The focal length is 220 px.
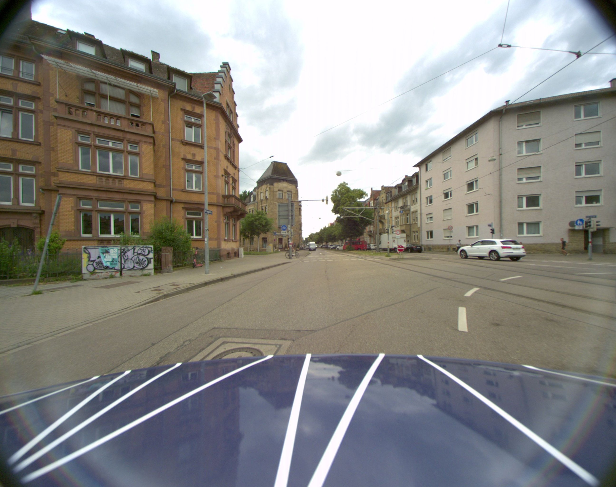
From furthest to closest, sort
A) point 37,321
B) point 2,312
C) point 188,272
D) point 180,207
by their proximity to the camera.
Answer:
point 180,207
point 188,272
point 2,312
point 37,321

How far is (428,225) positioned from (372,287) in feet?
111

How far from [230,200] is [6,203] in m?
12.8

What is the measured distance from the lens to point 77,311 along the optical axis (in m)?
5.51

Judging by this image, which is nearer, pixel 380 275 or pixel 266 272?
pixel 380 275

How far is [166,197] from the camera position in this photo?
50.0ft

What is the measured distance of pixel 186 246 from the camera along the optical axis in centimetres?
1239

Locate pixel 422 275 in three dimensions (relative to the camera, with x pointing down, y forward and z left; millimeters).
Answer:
(1477, 10739, -5619)

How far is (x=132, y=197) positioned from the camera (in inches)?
524

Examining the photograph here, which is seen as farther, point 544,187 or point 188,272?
point 544,187

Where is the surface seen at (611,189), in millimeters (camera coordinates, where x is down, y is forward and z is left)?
(-5426, 20990, -29297)

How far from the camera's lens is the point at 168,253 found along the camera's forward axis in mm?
10650

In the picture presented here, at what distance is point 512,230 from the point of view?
2346 centimetres

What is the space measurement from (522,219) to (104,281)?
3474 centimetres

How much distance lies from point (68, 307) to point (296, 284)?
680cm

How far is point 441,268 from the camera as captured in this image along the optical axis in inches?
511

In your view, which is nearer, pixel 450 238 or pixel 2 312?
pixel 2 312

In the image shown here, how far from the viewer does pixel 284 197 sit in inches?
1978

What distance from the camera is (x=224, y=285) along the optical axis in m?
9.11

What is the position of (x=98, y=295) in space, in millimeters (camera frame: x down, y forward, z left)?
(1579, 6876, 6695)

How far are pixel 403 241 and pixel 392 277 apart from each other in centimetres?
2406

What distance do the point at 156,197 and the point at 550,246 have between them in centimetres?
3648

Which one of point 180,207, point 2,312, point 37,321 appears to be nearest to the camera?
point 37,321
